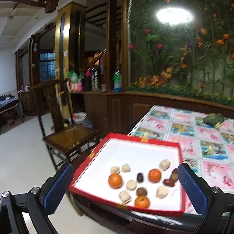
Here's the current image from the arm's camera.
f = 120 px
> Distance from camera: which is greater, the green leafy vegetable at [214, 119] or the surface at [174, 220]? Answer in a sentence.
Between the surface at [174, 220] and the green leafy vegetable at [214, 119], the one that lies farther from the camera is the green leafy vegetable at [214, 119].
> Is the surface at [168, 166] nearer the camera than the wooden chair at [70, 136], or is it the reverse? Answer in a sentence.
Looking at the surface at [168, 166] and the wooden chair at [70, 136], the camera sits closer to the surface at [168, 166].
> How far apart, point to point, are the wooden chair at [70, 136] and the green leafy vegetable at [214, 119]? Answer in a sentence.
The wooden chair at [70, 136] and the green leafy vegetable at [214, 119] sit about 1107 mm from each other.
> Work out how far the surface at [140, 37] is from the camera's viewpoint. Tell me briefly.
The surface at [140, 37] is at a depth of 1420 mm.
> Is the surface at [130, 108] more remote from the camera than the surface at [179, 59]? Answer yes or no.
yes
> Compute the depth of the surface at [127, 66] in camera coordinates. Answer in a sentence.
In camera coordinates, the surface at [127, 66] has a depth of 1597 mm.
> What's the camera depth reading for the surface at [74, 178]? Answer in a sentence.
In camera coordinates, the surface at [74, 178] has a depth of 268 mm.
